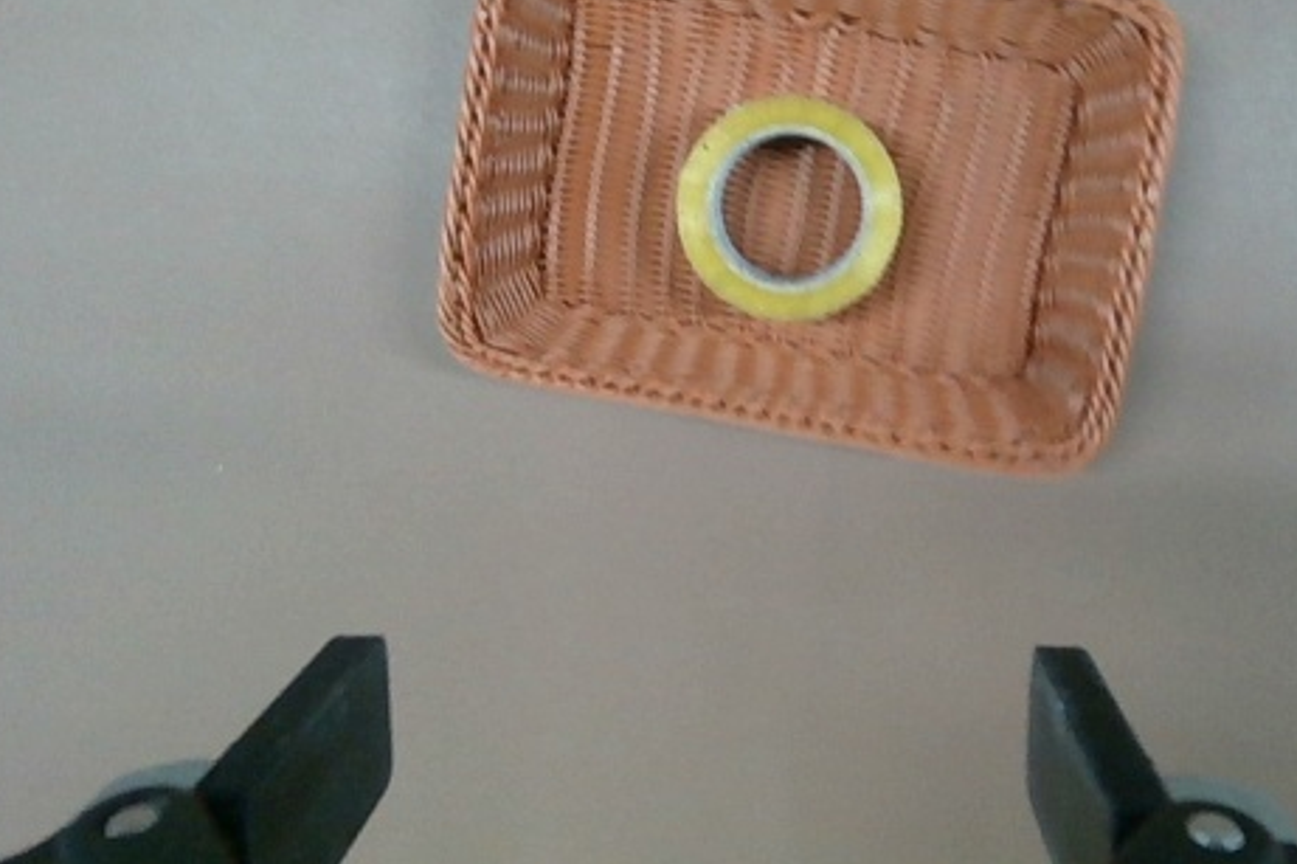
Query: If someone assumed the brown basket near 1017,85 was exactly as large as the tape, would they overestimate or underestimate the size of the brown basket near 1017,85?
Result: underestimate
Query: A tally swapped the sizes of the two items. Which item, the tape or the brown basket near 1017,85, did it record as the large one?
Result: the tape
